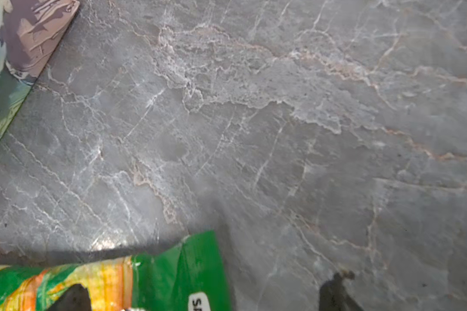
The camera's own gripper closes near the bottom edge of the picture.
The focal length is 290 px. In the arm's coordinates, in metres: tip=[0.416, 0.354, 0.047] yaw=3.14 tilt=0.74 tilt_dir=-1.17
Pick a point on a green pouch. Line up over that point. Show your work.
Green pouch: pixel (169, 267)
Spot straight below the gripper: (215, 285)
Error right in the picture ≈ -0.015 m
Error up in the picture ≈ 0.007 m
Picture right, in the arm's axes = (cos(yaw), sin(yaw)) = (cos(3.14), sin(3.14)) = (-1.000, 0.002)
Picture up, in the arm's axes = (-sin(yaw), cos(yaw)) = (-0.002, -1.000)
Move = error right × picture right + error up × picture up = -0.015 × (-1.000, 0.002) + 0.007 × (-0.002, -1.000) = (0.015, -0.007) m
New position = tip + move = (0.416, 0.354) + (0.015, -0.007) = (0.431, 0.347) m
Distance to move = √(0.015² + (-0.007)²) = 0.017 m
Lined up to begin with (within 0.02 m)? 0.017 < 0.02, so yes
